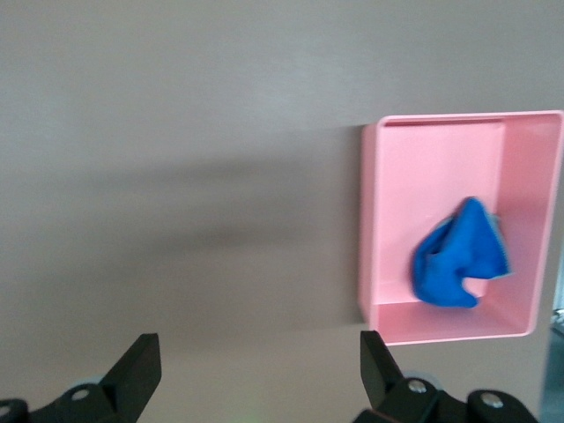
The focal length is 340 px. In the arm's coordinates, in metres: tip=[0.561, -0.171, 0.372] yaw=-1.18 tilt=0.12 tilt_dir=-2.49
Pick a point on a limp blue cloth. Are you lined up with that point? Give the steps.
Limp blue cloth: at (464, 247)
Spot straight below the gripper: (266, 195)
Offset right in the picture ≈ 0.297 m
Offset up in the picture ≈ -0.075 m
Picture right, in the arm's axes = (cos(yaw), sin(yaw)) = (cos(-1.18), sin(-1.18)) = (0.381, -0.925)
Picture up, in the arm's axes = (-sin(yaw), cos(yaw)) = (0.925, 0.381)
Move = offset right × picture right + offset up × picture up = 0.297 × (0.381, -0.925) + (-0.075) × (0.925, 0.381) = (0.044, -0.303) m
Target = tip + move = (0.561, -0.171) + (0.044, -0.303) = (0.605, -0.474) m
Length of the move = √(0.044² + (-0.303)²) = 0.306 m
Lined up (within 0.02 m)? 0.306 ≥ 0.02, so no
